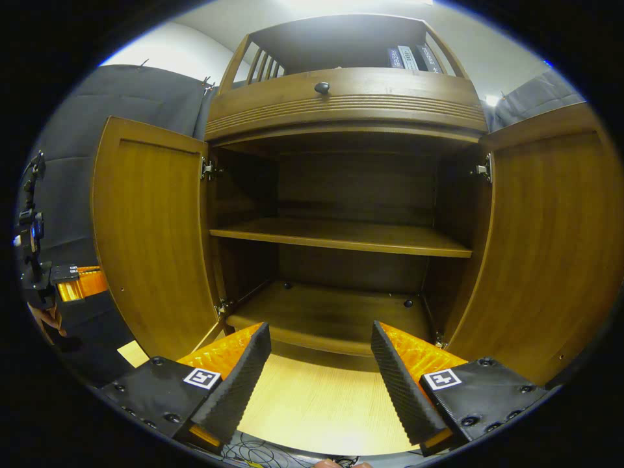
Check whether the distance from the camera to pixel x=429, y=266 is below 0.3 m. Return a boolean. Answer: False
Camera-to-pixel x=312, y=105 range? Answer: ~0.302 m
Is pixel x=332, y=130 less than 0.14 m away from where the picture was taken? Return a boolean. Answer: False
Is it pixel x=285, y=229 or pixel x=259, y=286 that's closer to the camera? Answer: Pixel x=285, y=229
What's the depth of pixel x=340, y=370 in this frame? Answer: ~0.433 m
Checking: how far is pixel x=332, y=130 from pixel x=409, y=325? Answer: ~0.561 m
